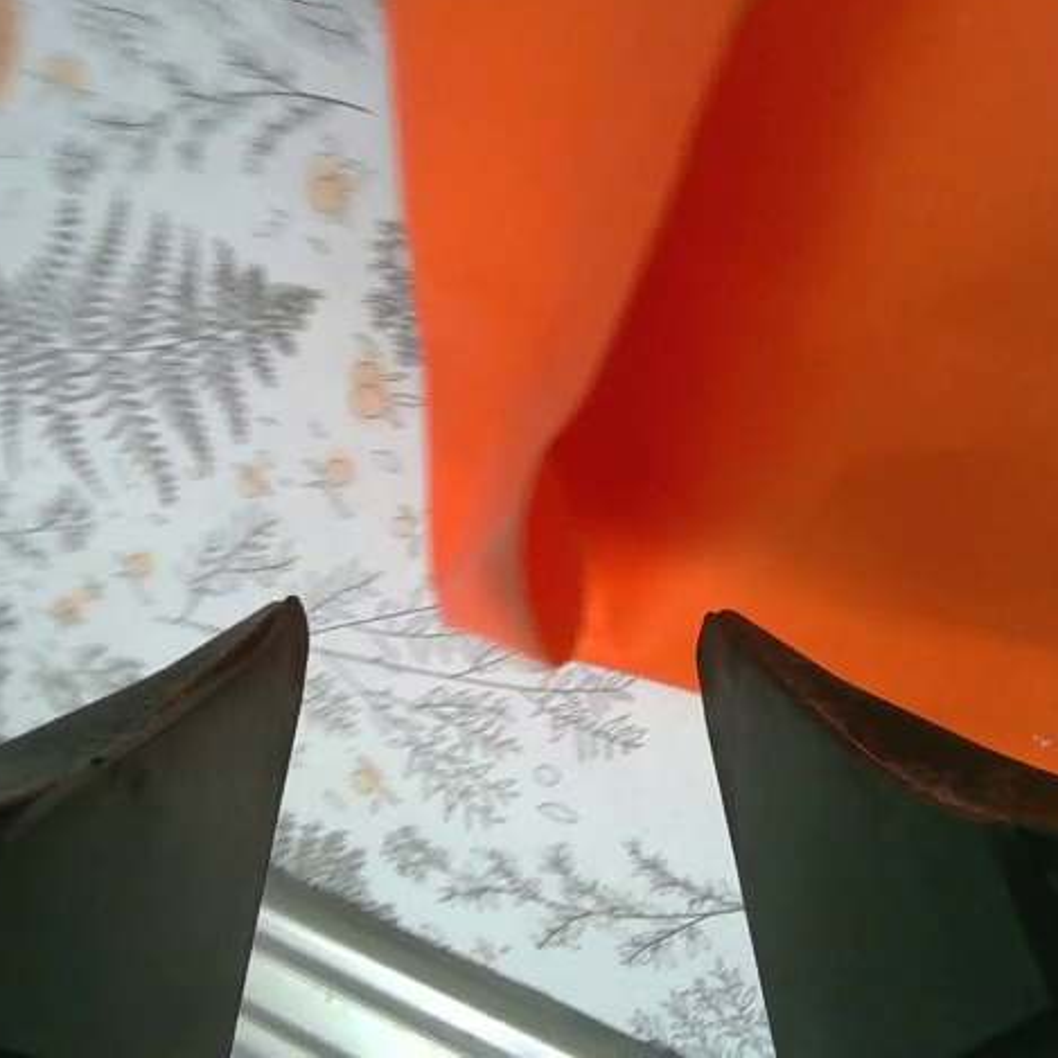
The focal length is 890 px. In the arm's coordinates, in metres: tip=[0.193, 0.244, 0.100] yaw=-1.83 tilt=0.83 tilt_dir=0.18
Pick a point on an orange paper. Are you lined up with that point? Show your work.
Orange paper: at (824, 278)
Going straight down, the gripper lands at: (642, 548)
Offset right in the picture ≈ 0.041 m
Offset up in the picture ≈ 0.064 m
Picture right, in the arm's axes = (cos(yaw), sin(yaw)) = (cos(-1.83), sin(-1.83)) = (-0.256, -0.967)
Picture up, in the arm's axes = (-sin(yaw), cos(yaw)) = (0.967, -0.256)
Move = offset right × picture right + offset up × picture up = 0.041 × (-0.256, -0.967) + 0.064 × (0.967, -0.256) = (0.051, -0.056) m
New position = tip + move = (0.193, 0.244) + (0.051, -0.056) = (0.244, 0.188) m
Length of the move = √(0.051² + (-0.056)²) = 0.076 m
Lined up (within 0.02 m)? 0.076 ≥ 0.02, so no
